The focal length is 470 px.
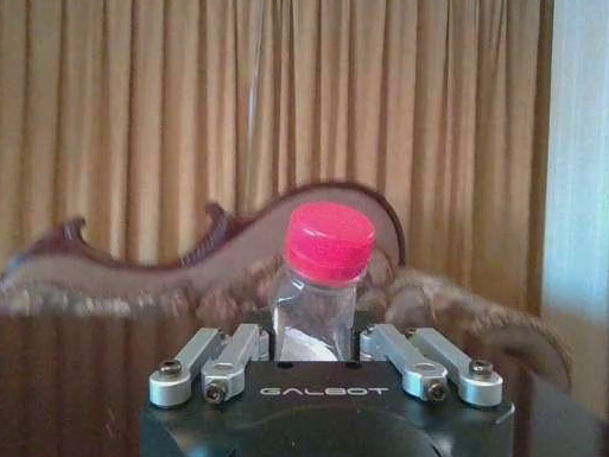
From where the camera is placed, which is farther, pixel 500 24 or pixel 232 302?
pixel 500 24

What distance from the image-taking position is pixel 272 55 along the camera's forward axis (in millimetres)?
2412

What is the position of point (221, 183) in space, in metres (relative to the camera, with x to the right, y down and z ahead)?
(-0.432, -0.235, 2.394)

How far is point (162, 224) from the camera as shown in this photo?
2415mm

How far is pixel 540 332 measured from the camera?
1.146m

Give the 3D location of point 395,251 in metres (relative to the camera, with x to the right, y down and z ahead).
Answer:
(0.380, 0.093, 1.964)

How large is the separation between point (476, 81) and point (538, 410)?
94.63 inches

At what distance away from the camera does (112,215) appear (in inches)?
93.40

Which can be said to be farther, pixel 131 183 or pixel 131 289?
pixel 131 183

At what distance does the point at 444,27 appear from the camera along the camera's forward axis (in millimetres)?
2524

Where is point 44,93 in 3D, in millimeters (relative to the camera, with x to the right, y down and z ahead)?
(-1337, -697, 2301)

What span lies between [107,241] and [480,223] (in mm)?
2010

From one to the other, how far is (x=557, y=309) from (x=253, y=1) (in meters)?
2.093

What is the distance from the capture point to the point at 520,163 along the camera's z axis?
2594 mm

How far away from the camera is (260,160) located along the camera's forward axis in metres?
2.418

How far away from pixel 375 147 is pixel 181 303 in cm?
138.1

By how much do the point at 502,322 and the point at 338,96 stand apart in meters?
1.666

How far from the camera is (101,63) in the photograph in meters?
2.324

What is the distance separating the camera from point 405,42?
98.43 inches

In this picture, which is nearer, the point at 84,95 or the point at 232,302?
the point at 232,302

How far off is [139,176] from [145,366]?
200.8cm
